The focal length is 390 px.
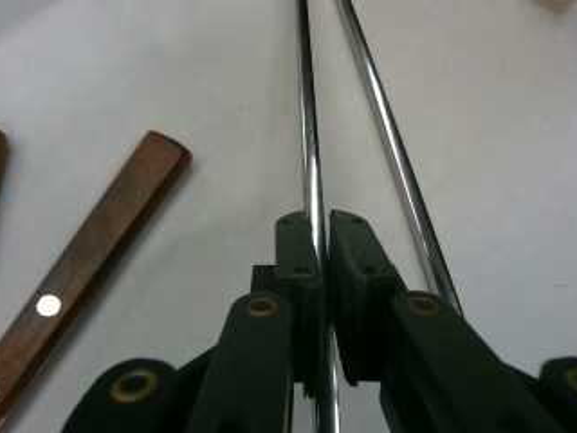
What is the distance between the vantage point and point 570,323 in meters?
0.132

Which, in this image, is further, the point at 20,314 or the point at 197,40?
the point at 197,40

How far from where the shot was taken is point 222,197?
132 mm

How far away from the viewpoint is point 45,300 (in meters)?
0.111

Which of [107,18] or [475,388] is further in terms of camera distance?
[107,18]

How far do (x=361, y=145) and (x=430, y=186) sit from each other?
2.8cm

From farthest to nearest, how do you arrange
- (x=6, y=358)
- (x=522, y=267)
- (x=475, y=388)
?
(x=522, y=267) > (x=6, y=358) > (x=475, y=388)

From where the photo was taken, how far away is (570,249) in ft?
0.452

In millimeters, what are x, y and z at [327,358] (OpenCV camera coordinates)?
(9, 32, 89)

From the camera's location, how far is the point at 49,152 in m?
0.131

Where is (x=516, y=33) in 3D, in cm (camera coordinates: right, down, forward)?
(9.2, -7.4, 15.8)

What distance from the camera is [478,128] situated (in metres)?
0.146

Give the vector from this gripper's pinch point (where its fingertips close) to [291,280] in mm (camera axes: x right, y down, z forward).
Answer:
(-8, 5, -37)

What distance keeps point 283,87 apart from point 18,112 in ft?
0.303

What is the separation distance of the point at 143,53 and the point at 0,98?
51 mm

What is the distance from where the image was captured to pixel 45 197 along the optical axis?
0.417ft

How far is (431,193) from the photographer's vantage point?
0.139 meters

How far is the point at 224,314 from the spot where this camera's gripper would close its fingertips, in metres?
0.039

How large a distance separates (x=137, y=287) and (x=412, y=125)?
0.111m

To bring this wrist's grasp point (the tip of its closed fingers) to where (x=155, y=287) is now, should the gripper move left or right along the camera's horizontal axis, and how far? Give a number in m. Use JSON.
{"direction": "left", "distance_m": 0.051}

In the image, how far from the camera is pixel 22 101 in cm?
13.4

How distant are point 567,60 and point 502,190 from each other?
0.216 ft

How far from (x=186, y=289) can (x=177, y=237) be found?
0.017 metres

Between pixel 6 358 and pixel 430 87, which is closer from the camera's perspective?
pixel 6 358

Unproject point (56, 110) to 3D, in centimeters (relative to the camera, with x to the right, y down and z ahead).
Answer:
(-8.0, -3.6, 13.4)

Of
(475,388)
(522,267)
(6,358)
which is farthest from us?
(522,267)

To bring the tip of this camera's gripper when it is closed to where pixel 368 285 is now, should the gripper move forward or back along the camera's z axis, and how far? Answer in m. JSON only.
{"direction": "back", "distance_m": 0.040}
